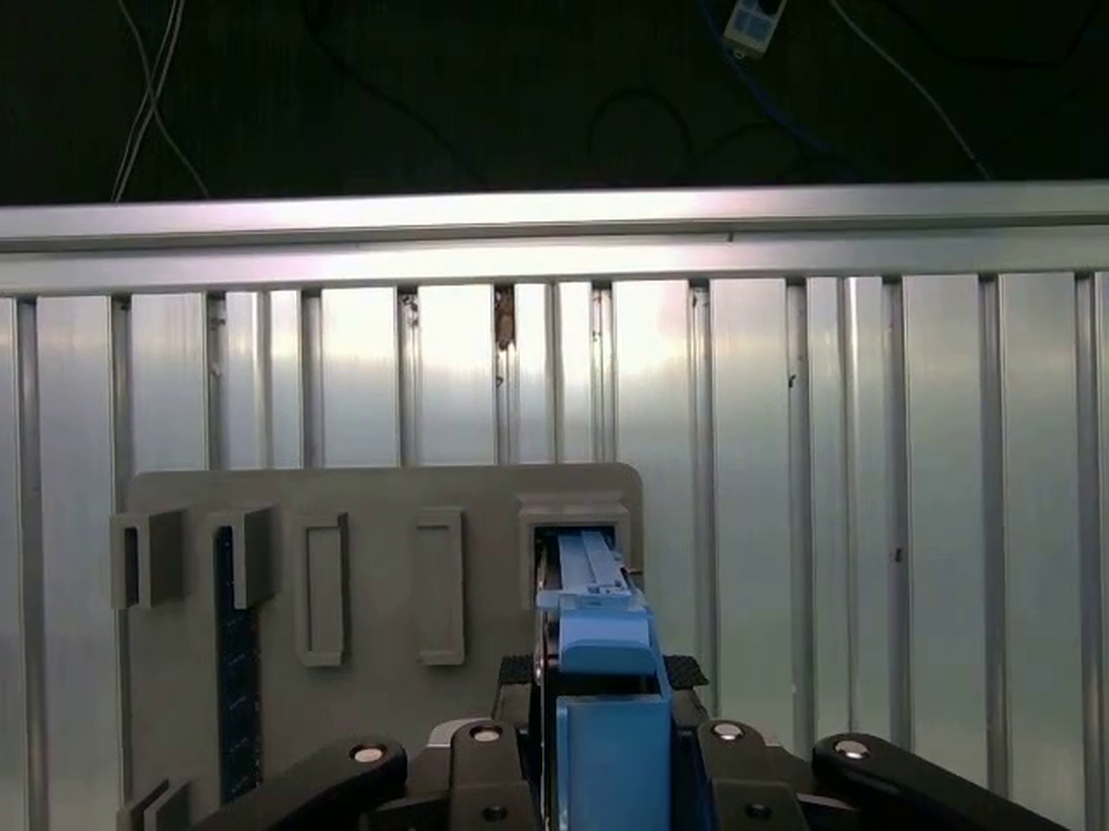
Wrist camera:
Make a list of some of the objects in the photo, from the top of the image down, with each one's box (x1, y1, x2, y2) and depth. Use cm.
1. gray plastic board: [113, 464, 643, 821]; 27.3 cm
2. dark blue strip: [215, 528, 262, 803]; 26.1 cm

